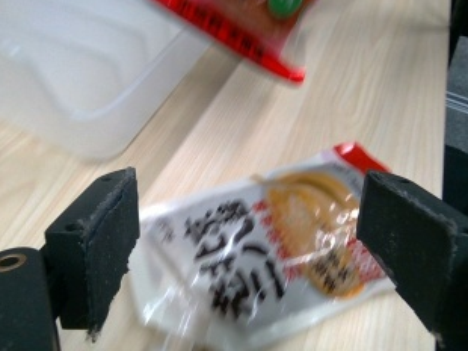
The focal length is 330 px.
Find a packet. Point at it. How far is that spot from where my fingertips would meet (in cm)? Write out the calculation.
Where the fingertips would meet: pixel (248, 191), depth ~ 11.4 cm
Packet: pixel (252, 264), depth ~ 15.9 cm
Forward = object depth - fingertip depth = 15.9 - 11.4 = 4.5 cm
Right of the fingertips ~ 0.6 cm
Down from the fingertips ~ 3.8 cm
Straight-line distance = sqrt(forward**2 + right**2 + down**2) = sqrt(4.5**2 + 0.6**2 + 3.8**2) = 5.9 cm
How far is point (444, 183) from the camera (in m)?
0.307
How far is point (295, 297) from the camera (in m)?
0.159
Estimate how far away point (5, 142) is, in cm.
21.4
